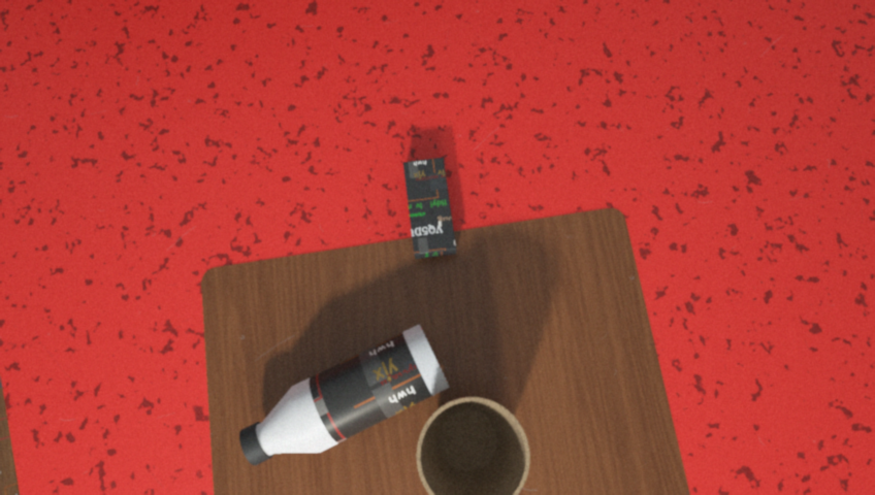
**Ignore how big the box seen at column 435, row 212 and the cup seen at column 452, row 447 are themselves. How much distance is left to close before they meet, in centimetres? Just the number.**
12.4

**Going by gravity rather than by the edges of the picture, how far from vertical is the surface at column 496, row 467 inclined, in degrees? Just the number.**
13

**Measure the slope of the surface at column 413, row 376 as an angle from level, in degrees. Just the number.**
17

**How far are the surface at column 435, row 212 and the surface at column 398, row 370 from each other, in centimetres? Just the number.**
14.1

